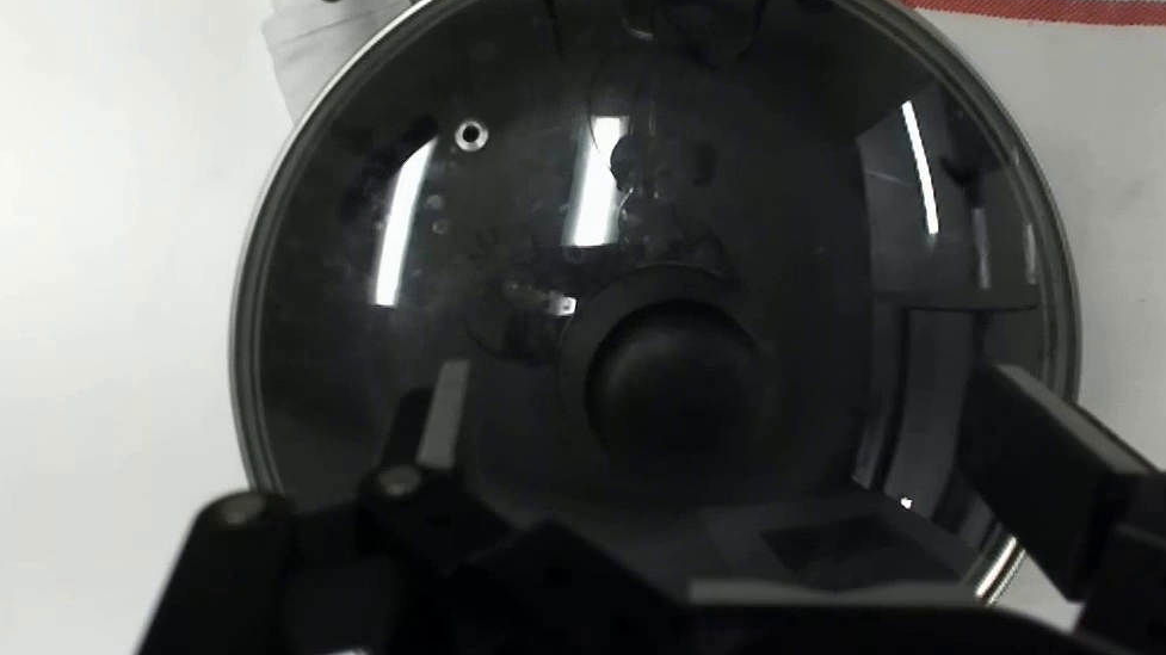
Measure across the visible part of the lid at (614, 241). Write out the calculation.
Real size: about 23.3 cm
Edge pixels: (281, 165), (1074, 347)
Apparent size = sqrt((1074 - 281)^2 + (347 - 165)^2) = 814 px
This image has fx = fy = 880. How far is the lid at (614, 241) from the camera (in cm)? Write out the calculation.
Depth = focal length * real size / apparent size = 880 * 23.3 / 814 = 25.2 cm
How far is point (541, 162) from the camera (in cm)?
25.2
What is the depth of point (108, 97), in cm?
36.9
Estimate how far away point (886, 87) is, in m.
0.26
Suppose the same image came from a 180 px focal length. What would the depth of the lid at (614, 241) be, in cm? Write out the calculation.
Depth = focal length * real size / apparent size = 180 * 23.3 / 814 = 5.2 cm
